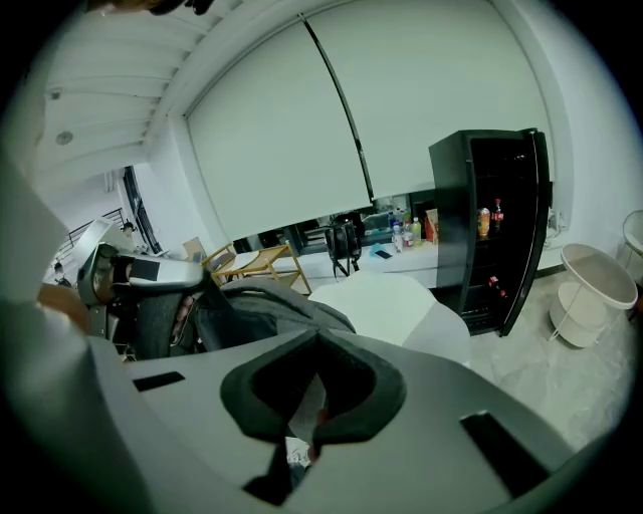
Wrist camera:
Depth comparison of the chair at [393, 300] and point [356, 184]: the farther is point [356, 184].
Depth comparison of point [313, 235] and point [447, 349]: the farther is point [313, 235].
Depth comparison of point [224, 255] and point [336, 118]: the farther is point [224, 255].
